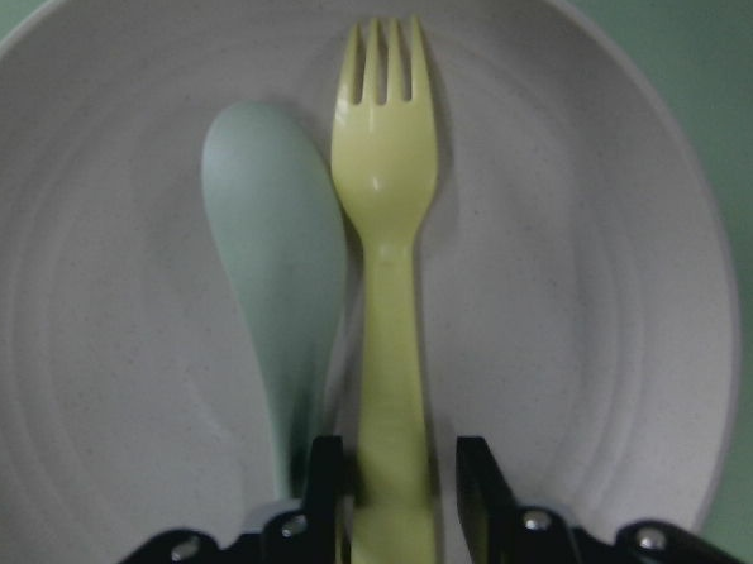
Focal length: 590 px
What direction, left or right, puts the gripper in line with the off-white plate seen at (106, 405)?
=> The answer is left.
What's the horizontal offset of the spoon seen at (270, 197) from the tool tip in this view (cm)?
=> Best guess: 3.3 cm to the left.
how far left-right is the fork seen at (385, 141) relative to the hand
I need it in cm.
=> Roughly 0.4 cm to the left.
